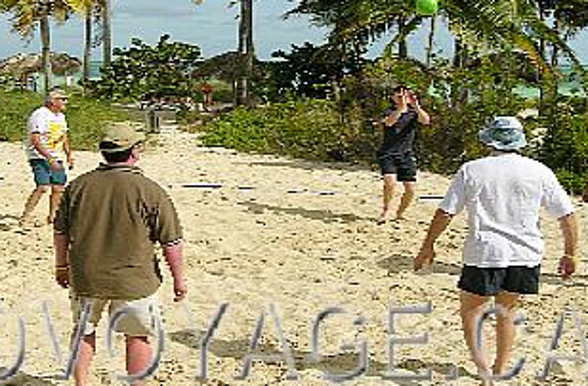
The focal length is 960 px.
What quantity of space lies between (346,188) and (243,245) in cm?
303

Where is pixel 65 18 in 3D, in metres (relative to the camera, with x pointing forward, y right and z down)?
(18.74, -4.57, -3.51)

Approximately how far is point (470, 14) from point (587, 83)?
4.57 metres

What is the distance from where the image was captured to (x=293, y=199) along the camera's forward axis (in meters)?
10.2

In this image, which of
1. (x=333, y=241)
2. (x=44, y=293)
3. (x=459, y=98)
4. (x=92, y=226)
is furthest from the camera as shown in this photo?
(x=459, y=98)

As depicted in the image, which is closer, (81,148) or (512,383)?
(512,383)

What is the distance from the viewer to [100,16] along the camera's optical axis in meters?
26.7

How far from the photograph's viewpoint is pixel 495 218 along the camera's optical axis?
4.70 metres

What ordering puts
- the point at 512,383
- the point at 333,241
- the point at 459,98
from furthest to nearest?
the point at 459,98 > the point at 333,241 > the point at 512,383

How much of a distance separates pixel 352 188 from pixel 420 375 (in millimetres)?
5792

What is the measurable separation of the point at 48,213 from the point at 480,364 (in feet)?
15.2

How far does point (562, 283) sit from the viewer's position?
23.0 ft

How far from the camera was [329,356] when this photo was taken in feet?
18.2

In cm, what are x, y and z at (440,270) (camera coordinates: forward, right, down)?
(745, 109, 58)

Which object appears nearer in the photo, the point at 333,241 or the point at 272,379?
the point at 272,379

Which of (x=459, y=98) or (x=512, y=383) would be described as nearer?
(x=512, y=383)

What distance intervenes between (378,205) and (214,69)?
1433cm

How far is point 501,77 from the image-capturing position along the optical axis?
1227 centimetres

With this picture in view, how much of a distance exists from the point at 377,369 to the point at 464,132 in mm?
7589

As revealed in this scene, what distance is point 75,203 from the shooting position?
170 inches

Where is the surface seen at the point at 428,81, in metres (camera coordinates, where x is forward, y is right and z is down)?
(12.48, 1.71, -1.44)

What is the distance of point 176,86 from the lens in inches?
827

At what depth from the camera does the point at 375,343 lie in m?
5.79
